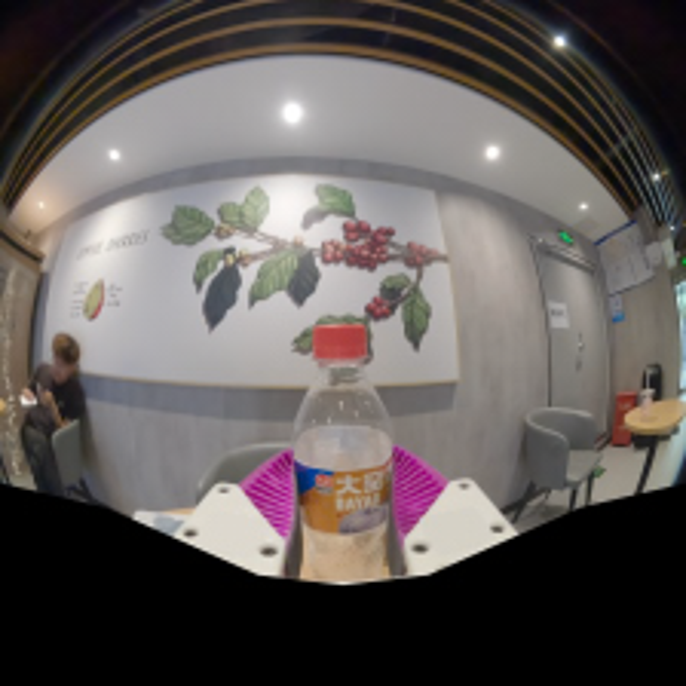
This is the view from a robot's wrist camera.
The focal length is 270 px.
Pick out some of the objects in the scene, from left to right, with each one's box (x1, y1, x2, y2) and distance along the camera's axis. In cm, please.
- coffee plant wall picture: [46, 175, 459, 389], 123.2 cm
- gray chair: [196, 441, 291, 502], 98.6 cm
- white paper notice: [548, 300, 570, 328], 166.0 cm

